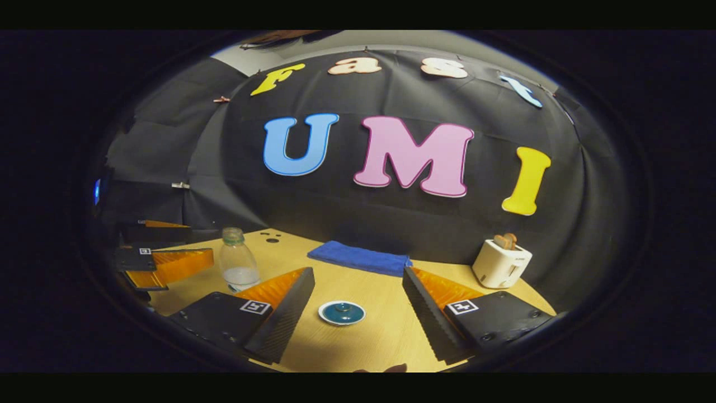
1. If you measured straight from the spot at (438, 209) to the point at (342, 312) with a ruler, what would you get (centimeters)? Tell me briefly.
Looks like 44.6 centimeters.
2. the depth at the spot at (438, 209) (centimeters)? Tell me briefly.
It's about 51.3 centimeters away.
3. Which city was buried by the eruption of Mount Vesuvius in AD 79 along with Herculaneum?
The city of Pompeii was buried by that eruption.
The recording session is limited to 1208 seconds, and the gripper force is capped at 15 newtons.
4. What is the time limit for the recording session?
The recording session is limited to 1208 seconds.
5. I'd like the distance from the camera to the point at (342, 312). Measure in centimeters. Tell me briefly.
Close to 27.9 centimeters.
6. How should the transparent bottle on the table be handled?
Grip it gently and keep it upright.
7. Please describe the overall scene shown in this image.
A fisheye view shows a light wooden table with several items on it, including a glass bottle, a small dish, a folded blue cloth and a white toaster. Black gripper jaws with orange parts extend into the view from the lower edge. Behind the table, a black cloth backdrop displays large colourful letters.
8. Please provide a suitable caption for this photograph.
A gripper's wide-angle view of a tabletop workspace before a backdrop reading "Fast UMI".
